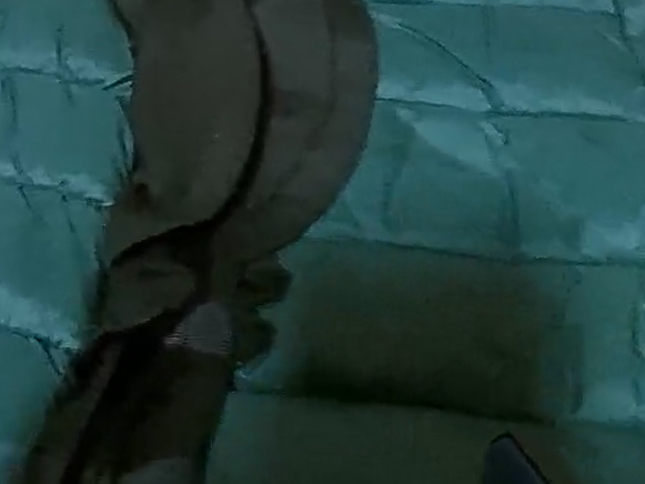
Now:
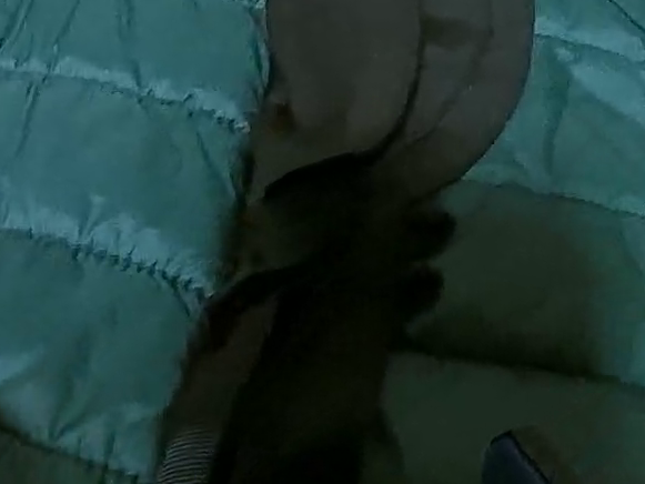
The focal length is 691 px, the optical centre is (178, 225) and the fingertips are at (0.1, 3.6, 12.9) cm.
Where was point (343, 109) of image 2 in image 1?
[188, 184]
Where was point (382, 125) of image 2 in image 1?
[220, 196]
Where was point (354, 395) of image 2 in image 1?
[193, 432]
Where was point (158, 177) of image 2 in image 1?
[31, 253]
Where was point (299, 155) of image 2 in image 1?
[145, 228]
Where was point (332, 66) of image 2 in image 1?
[181, 145]
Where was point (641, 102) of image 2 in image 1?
[481, 149]
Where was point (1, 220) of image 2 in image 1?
out of view
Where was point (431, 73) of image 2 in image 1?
[274, 144]
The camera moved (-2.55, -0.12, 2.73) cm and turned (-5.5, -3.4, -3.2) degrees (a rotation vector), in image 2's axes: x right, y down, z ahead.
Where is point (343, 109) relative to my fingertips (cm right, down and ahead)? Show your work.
Match in image 1: (188, 184)
Lens distortion: small
Without the rotation = (188, 184) rotated by (5.5, 3.4, 3.2) degrees = (234, 118)
Disparity in x = 234 - 343 = -109 px
Pixels from centre = 234 - 178 = 56 px
Depth = (focal length · move right - pixels from centre · move ahead) / disparity = (691 · (-2.55) - 56 · 2.73) / (-109) = (-1762.05 - 152.88) / (-109) = -1914.93 / (-109) = 17.6 cm
Right of the camera = (x - centre x) · depth / focal length = (343 - 178) · 17.6 / 691 = 4.2 cm
Down from the camera = (y - centre y) · depth / focal length = (109 - 225) · 17.6 / 691 = -3.0 cm
Offset = (right, down, depth) - fingertips = (4.2, -3.0, 17.6) - (0.1, 3.6, 12.9) = (4.1, -6.6, 4.7) cm
Between the fingers? no
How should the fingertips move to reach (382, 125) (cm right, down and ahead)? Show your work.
Match in image 1: (220, 196)
Lens distortion: small
Without the rotation = (220, 196) rotated by (5.5, 3.4, 3.2) degrees = (265, 132)
Disparity in x = 265 - 382 = -117 px
Pixels from centre = 265 - 178 = 87 px
Depth = (focal length · move right - pixels from centre · move ahead) / disparity = (691 · (-2.55) - 87 · 2.73) / (-117) = (-1762.05 - 237.51) / (-117) = -1999.56 / (-117) = 17.1 cm
Right of the camera ≈ 5.2 cm
Down from the camera ≈ -2.6 cm
Offset = (right, down, depth) - fingertips = (5.2, -2.6, 17.1) - (0.1, 3.6, 12.9) = (5.1, -6.2, 4.2) cm
Between the fingers? no
